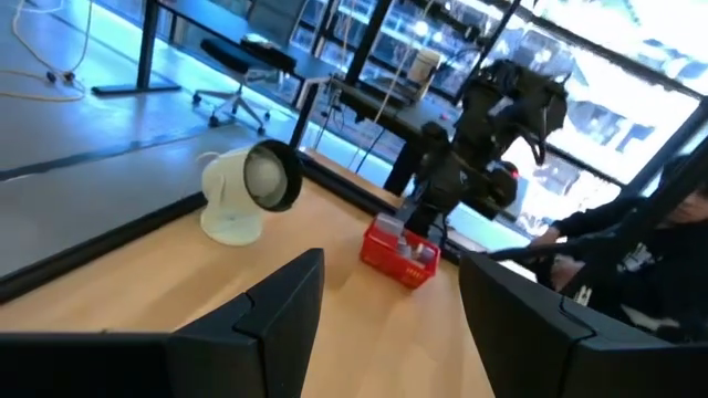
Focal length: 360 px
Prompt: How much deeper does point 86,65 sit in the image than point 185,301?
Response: Approx. 237 centimetres

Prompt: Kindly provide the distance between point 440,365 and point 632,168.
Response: Approx. 353 centimetres

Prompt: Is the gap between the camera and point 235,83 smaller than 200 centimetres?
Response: No

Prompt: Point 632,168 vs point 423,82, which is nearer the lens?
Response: Point 423,82

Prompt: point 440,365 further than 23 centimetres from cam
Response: Yes

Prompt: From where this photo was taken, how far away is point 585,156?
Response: Approx. 329 centimetres

